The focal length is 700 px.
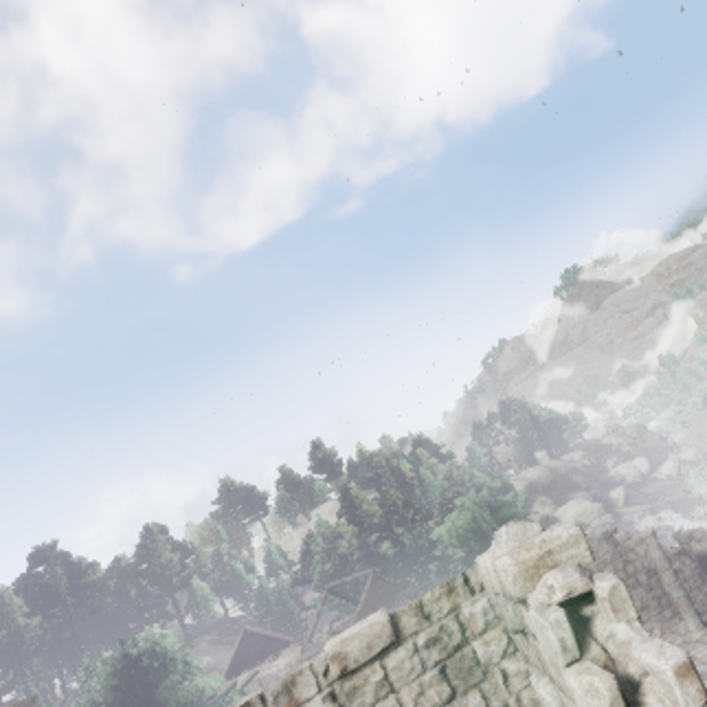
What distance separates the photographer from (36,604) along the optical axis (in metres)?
81.3

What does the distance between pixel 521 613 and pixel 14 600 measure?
84.2 metres

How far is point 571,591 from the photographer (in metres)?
5.21

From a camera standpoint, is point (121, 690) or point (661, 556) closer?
point (661, 556)

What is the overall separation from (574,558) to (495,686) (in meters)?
3.17

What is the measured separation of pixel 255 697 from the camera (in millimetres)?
8232

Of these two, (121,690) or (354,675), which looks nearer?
(354,675)

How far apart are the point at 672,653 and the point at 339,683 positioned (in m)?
4.78

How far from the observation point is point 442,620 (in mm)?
8341

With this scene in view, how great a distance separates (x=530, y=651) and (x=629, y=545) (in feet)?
72.5

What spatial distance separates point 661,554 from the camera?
23896mm

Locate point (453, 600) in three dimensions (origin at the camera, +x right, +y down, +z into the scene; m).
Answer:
(1.27, 2.98, 8.40)

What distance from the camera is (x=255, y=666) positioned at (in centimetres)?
6033

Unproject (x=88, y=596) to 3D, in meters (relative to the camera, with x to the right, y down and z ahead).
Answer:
(-27.58, 26.58, 83.60)

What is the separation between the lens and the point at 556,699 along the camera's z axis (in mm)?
6357

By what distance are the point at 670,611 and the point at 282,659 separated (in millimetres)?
34568

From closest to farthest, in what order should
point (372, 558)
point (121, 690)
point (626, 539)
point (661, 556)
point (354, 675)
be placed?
point (354, 675)
point (661, 556)
point (626, 539)
point (121, 690)
point (372, 558)

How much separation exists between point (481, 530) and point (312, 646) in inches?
815

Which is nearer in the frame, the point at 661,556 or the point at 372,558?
the point at 661,556

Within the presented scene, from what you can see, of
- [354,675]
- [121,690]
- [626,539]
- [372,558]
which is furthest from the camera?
[372,558]

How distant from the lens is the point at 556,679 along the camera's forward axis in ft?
19.6

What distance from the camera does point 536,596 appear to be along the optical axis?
550cm

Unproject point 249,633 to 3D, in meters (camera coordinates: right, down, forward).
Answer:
(-7.94, 23.53, 61.75)
